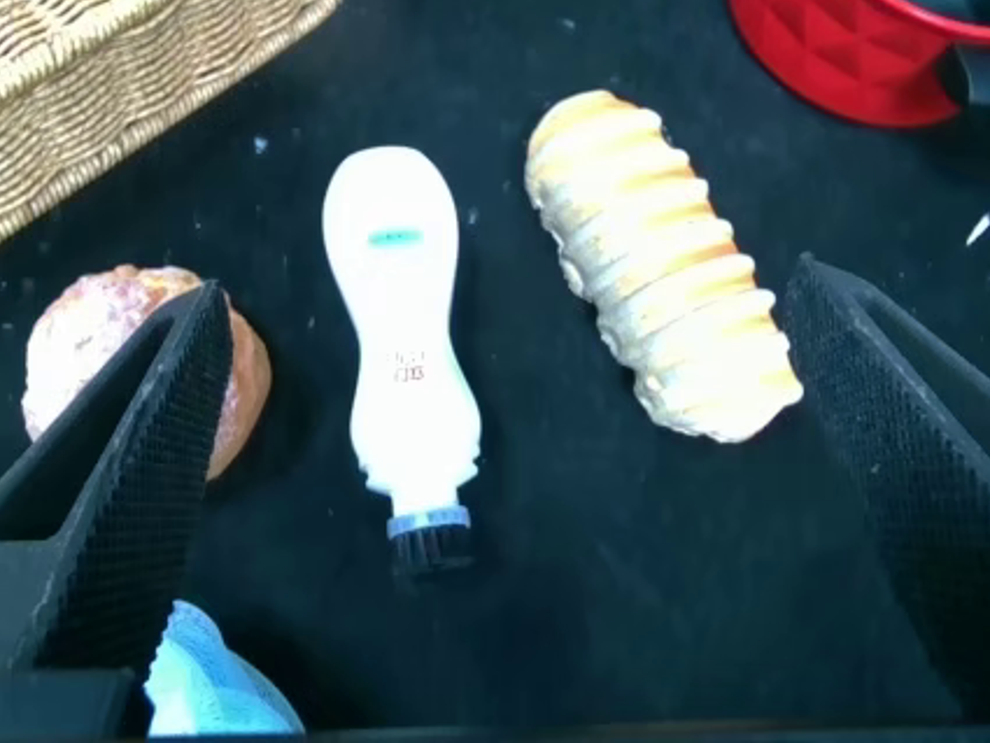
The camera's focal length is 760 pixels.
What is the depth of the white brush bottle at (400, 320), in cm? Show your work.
Physical size ≈ 14.8 cm
Endpoints: (381, 147), (428, 568)
Apparent size = sqrt((428 - 381)^2 + (568 - 147)^2) = 424 px
Depth = focal length * physical size / apparent size = 760 * 14.8 / 424 = 26.5 cm
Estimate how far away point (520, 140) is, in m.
0.324
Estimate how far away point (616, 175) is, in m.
0.283
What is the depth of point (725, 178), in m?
0.330
